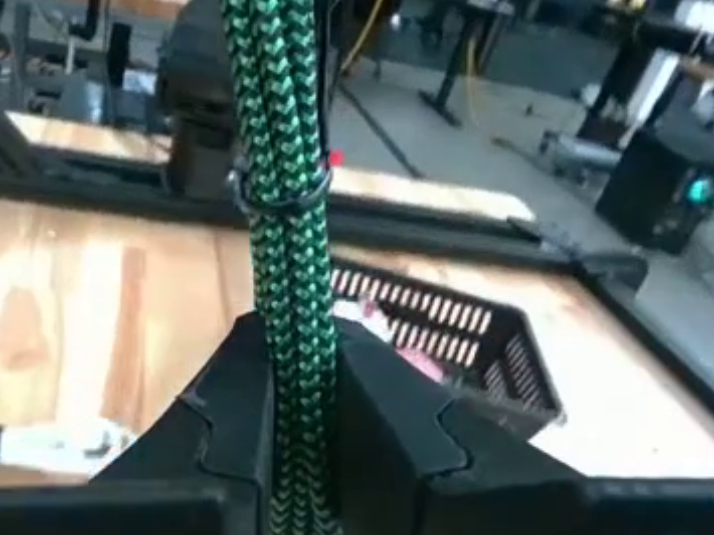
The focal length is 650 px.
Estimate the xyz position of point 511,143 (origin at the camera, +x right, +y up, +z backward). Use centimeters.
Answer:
(95.2, 78.5, -432.5)

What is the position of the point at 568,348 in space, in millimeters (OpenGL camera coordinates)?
(157, -61, -536)

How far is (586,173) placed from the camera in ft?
13.002

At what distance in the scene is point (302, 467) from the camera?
95 millimetres

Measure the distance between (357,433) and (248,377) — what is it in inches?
0.65

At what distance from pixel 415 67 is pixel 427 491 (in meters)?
4.823

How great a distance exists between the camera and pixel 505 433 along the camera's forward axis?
0.073 metres

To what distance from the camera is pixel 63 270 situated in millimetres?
411

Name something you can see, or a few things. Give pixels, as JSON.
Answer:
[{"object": "green tie", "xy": [280, 266]}]

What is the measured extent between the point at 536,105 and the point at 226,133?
185.90 inches

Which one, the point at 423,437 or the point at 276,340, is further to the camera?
the point at 276,340

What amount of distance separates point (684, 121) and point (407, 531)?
3994mm

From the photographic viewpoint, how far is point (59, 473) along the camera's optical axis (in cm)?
27.9

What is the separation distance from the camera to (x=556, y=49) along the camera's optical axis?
469.2 cm

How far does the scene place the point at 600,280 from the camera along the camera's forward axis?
2.086ft

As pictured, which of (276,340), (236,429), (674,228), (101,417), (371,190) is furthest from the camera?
(674,228)

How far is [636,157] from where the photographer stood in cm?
348.3

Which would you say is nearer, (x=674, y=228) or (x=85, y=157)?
(x=85, y=157)
